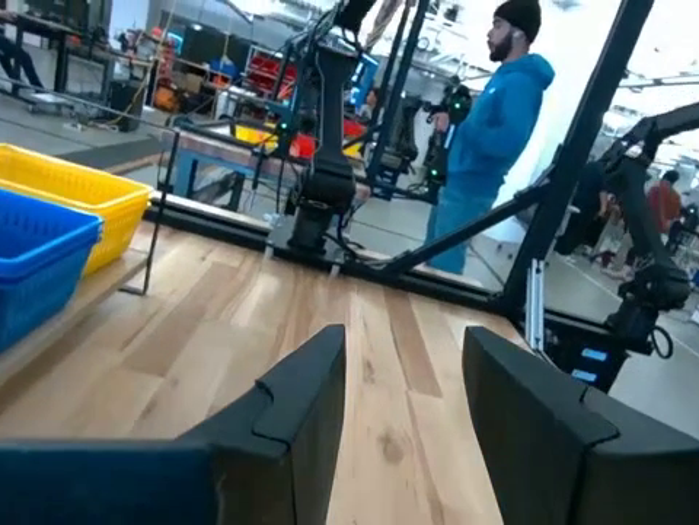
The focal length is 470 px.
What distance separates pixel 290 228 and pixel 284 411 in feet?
2.49

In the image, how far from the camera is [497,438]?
0.276ft

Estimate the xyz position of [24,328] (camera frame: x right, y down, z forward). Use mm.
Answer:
(-214, 44, 317)

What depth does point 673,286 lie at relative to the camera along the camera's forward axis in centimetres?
79.0

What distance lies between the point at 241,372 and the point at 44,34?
4500mm

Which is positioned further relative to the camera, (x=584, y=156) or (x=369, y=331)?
(x=584, y=156)

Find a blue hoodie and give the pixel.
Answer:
(482, 131)

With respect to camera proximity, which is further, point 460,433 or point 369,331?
point 369,331

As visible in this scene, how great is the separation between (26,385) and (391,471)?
0.28m

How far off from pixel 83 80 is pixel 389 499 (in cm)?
435.1

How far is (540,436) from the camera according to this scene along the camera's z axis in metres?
0.07

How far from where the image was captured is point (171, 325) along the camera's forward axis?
483 millimetres

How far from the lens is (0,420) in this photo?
0.32m

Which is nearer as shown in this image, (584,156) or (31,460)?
(31,460)

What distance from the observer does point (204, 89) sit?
367.8 centimetres

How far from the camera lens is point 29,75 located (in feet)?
12.84

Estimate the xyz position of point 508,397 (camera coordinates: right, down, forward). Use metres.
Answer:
(0.027, 0.023, 0.079)

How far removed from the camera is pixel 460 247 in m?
0.95
